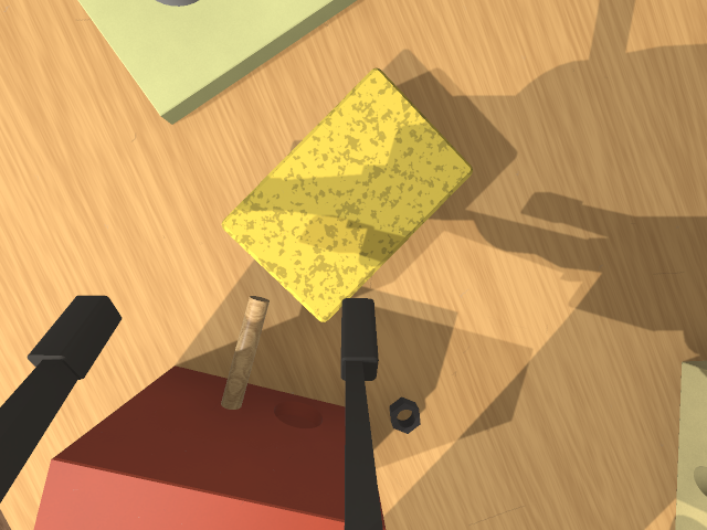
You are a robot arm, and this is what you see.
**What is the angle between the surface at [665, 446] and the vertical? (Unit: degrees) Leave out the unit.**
90

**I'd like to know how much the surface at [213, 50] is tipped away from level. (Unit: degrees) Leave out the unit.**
0

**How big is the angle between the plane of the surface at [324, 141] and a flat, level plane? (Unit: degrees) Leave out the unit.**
0

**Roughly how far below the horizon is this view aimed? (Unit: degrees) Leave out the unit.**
85

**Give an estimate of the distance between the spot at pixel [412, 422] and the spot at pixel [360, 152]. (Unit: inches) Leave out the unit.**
6.0

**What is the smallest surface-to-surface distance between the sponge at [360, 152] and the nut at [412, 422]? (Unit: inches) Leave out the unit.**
2.7

